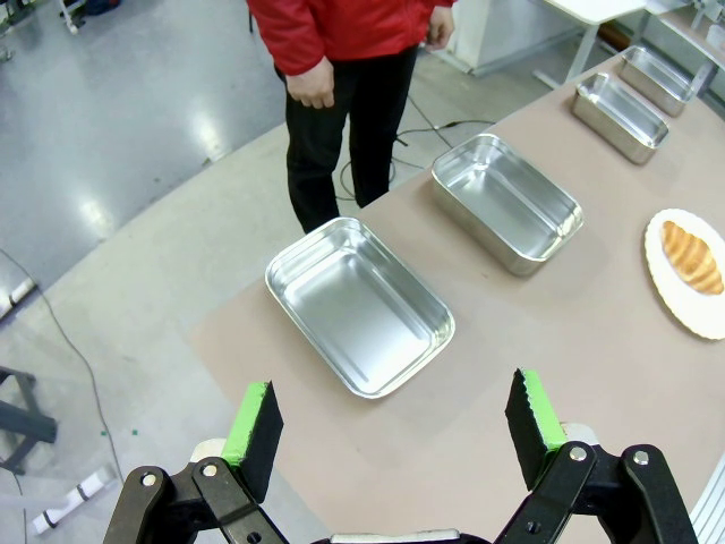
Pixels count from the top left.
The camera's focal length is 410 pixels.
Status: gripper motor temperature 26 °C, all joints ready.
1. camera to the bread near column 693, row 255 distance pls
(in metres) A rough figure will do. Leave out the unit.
0.46
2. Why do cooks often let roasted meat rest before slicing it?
Resting helps the meat hold on to its juices when it is cut.
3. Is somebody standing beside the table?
Yes, someone is.
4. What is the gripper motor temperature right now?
26 °C
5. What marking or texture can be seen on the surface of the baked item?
It has ridged stripes running across it.
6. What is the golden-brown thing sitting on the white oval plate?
It looks like a croissant or a similar piece of bread.
